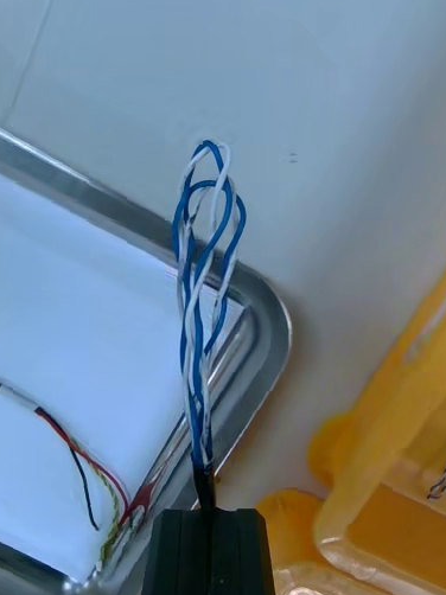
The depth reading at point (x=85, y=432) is 27.2 cm.
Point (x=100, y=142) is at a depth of 23.7 cm.
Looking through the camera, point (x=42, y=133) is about 23.6 cm away.
